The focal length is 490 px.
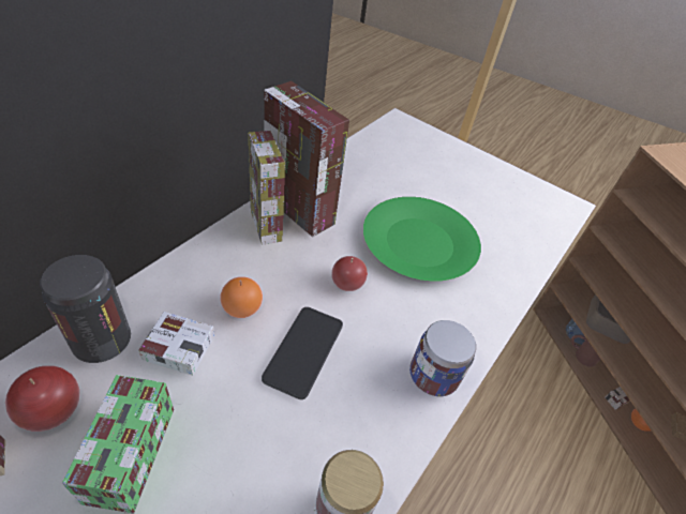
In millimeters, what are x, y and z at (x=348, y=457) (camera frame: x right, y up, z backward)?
(6, -216, -524)

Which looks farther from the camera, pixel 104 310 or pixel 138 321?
pixel 138 321

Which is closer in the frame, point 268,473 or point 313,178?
point 268,473

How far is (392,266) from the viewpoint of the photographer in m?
0.866

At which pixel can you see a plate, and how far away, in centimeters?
[421,238], 94.5 centimeters

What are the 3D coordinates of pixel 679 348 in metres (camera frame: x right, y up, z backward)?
(0.902, -0.246, -1.306)

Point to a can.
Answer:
(349, 484)

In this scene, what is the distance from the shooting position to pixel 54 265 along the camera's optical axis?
2.038 feet

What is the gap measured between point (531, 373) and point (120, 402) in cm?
128.8

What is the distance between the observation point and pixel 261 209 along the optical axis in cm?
82.9

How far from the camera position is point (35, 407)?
57.9 centimetres

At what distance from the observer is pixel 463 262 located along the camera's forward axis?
0.897 m

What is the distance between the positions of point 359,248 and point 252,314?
0.252m

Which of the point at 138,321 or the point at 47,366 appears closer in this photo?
the point at 47,366

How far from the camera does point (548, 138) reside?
8.237 ft

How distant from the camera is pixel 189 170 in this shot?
3.726ft

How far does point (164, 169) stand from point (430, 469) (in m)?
1.003

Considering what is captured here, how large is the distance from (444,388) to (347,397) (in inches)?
5.48

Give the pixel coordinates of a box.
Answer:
[120,444]

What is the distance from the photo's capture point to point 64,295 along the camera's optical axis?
1.943 ft
